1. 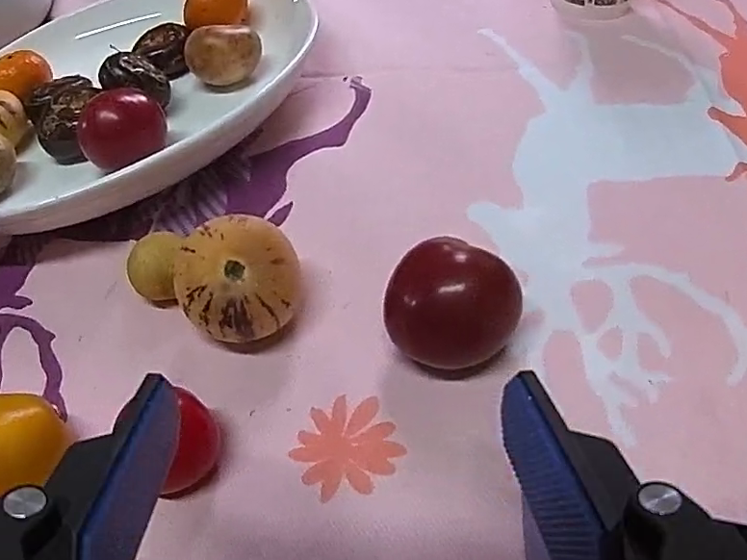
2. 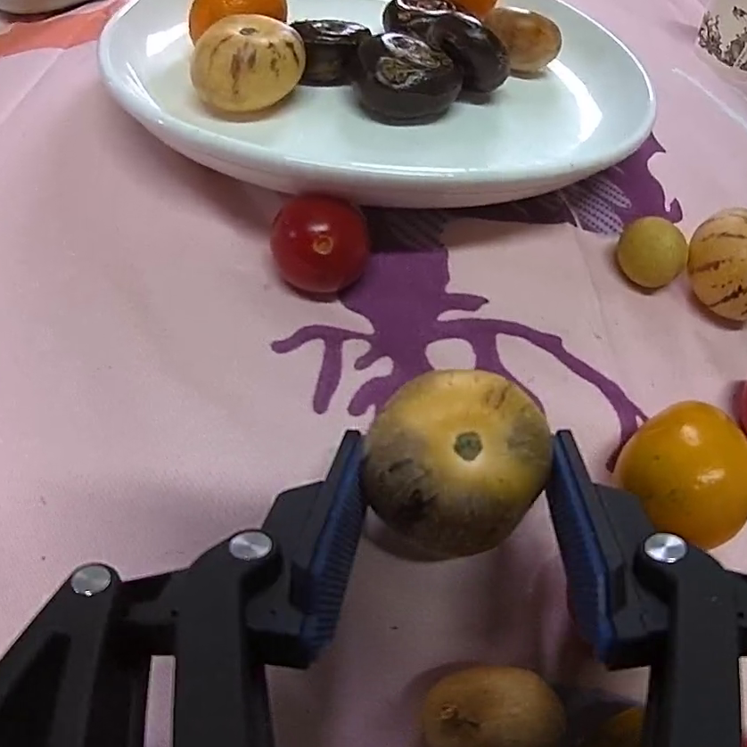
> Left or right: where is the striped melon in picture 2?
right
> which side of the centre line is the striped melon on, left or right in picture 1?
left
